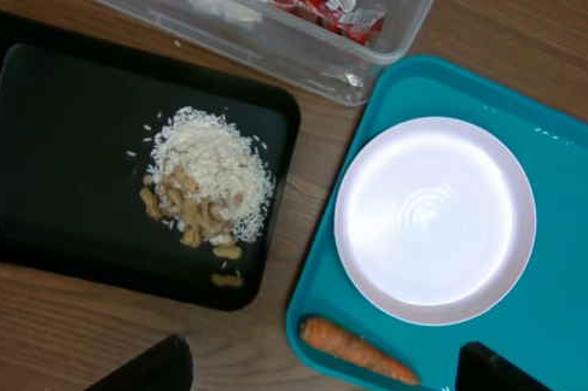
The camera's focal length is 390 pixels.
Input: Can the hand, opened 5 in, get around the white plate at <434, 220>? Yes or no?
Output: No
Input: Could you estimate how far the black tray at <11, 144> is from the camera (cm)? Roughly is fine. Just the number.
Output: 33
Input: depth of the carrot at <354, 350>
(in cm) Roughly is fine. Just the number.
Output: 34
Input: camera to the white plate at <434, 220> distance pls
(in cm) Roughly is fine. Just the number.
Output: 37
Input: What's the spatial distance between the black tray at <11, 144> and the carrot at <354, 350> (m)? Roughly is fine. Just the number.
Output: 0.35
